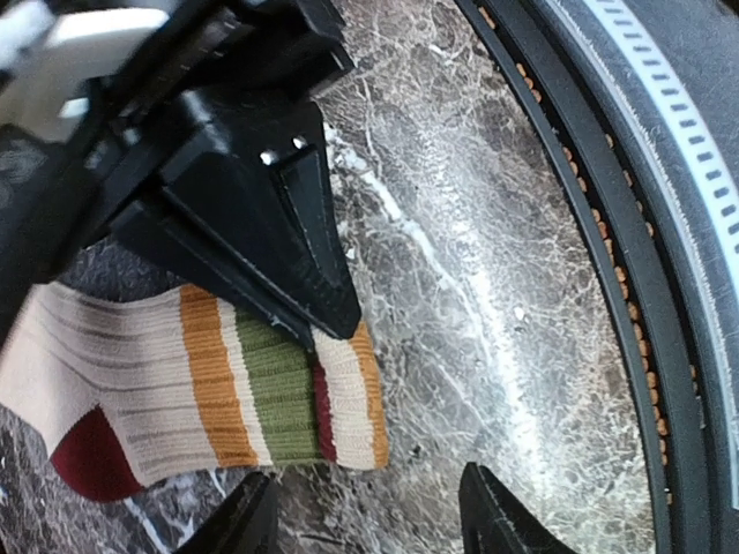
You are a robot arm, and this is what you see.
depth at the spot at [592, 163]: 16 cm
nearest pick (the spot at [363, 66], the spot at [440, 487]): The spot at [440, 487]
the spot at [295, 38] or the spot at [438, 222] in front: The spot at [295, 38]
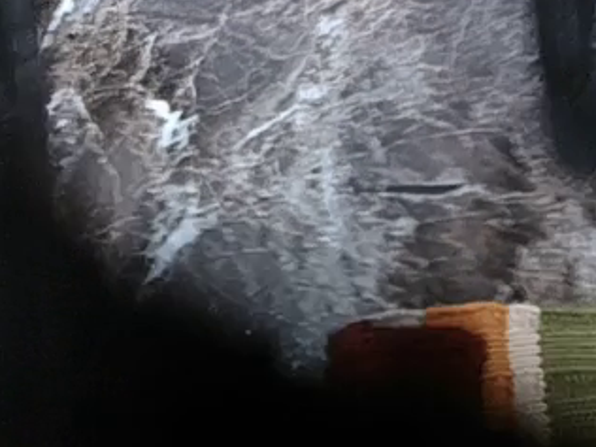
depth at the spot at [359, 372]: 12 cm
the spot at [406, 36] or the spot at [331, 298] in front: The spot at [331, 298]
